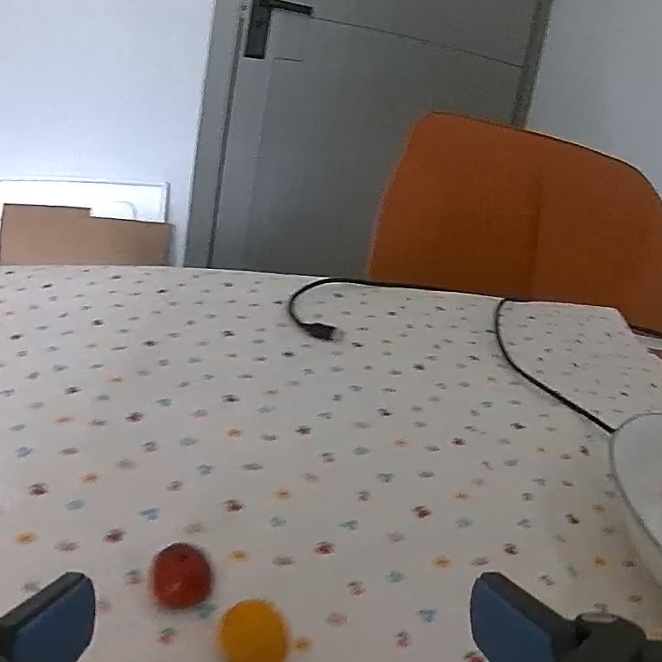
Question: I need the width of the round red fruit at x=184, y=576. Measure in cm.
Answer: Approx. 2.4cm

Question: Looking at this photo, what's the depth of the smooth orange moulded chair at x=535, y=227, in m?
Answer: Approx. 0.773m

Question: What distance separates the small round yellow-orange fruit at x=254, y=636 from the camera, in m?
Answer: Approx. 0.213m

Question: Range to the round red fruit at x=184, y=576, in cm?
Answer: Approx. 23.4cm

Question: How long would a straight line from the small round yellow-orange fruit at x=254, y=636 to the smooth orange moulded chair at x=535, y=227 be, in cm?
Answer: Approx. 72.5cm

